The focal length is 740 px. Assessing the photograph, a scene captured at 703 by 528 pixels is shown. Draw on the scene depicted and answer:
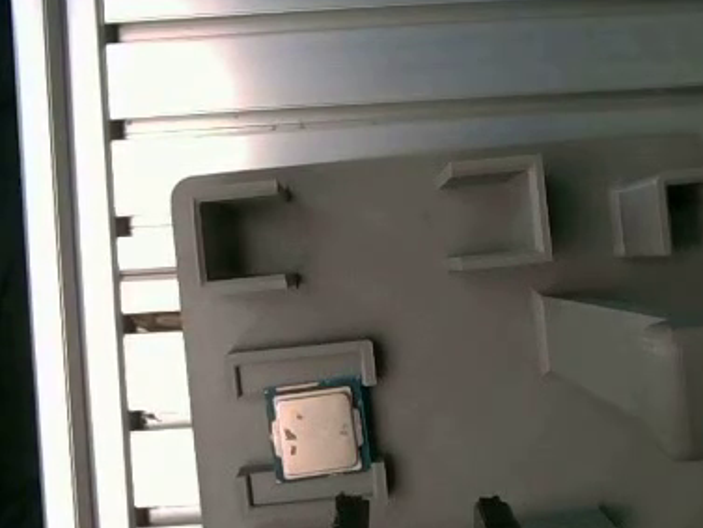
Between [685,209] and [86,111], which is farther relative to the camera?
[86,111]

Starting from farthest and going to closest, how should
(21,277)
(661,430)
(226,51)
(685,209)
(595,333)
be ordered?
(21,277) → (226,51) → (685,209) → (595,333) → (661,430)

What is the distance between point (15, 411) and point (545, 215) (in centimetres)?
107.0

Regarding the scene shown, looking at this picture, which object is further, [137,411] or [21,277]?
[21,277]

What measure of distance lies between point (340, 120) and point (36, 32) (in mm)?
129

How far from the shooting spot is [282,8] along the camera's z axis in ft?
0.99

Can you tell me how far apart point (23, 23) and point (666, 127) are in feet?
0.88

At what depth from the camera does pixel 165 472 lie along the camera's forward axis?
0.31 m

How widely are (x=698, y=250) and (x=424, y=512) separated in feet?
0.50

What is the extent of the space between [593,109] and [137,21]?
0.631ft

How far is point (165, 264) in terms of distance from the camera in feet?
1.00

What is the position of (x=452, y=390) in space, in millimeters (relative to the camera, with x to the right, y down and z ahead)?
(41, 51, 297)

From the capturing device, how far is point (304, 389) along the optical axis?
28.6 centimetres

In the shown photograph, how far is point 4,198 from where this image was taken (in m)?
1.13

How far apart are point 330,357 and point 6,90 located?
1.03 m

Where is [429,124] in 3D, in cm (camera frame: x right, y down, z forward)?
(3.2, -5.8, 30.2)

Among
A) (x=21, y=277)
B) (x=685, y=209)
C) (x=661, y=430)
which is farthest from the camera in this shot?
(x=21, y=277)

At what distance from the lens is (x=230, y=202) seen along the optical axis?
277mm

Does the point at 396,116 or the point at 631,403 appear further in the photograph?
the point at 396,116

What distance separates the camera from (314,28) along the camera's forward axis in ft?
0.99

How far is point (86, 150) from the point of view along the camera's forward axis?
0.30 m

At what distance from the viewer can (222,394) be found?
0.975ft

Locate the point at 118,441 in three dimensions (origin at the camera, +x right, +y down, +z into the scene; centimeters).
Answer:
(-9.5, 7.3, 30.6)
